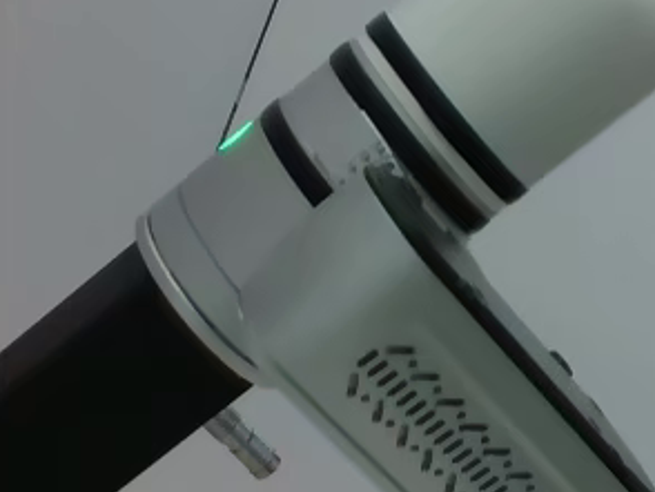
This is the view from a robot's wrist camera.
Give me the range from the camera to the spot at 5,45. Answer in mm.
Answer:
655 mm.
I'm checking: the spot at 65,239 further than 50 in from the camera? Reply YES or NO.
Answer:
NO.
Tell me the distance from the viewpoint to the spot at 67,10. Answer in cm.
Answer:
69.3 cm.
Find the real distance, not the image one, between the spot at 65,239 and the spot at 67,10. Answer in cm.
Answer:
13.6 cm.
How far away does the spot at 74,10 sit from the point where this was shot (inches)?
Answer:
27.4 in.
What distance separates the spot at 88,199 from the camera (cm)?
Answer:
76.9 cm.
